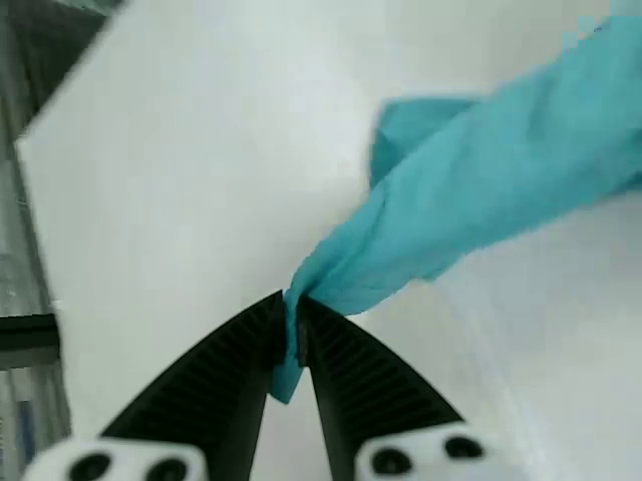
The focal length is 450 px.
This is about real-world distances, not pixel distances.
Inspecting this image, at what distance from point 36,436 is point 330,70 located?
1.671ft

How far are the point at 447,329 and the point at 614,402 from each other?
81mm

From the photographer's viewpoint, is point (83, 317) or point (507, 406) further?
point (83, 317)

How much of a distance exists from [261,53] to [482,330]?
0.773 ft

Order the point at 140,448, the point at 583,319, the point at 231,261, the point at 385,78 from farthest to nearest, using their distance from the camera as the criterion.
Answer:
the point at 231,261 → the point at 385,78 → the point at 583,319 → the point at 140,448

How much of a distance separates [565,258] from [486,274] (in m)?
0.038

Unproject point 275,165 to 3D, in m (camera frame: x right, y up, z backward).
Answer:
(-0.032, 0.053, -0.319)

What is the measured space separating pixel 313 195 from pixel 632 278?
0.178 m

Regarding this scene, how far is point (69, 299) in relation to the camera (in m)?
0.467

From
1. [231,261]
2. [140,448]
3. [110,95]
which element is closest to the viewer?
[140,448]

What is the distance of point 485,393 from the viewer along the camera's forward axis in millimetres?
238

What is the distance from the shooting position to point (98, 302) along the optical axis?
435mm

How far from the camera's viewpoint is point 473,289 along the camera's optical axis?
242 millimetres

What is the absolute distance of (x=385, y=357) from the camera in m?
0.104

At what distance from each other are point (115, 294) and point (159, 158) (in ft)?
0.439

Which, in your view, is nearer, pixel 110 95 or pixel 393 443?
pixel 393 443

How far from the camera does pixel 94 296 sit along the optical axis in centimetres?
44.0

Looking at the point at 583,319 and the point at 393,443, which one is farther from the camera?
the point at 583,319

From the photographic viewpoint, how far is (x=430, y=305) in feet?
0.836

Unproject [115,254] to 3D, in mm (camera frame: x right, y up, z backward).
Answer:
(-189, -12, -421)

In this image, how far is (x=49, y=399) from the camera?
50.4cm

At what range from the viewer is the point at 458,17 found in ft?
0.810

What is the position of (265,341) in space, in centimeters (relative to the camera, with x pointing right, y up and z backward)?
(-1.4, -2.5, -11.3)
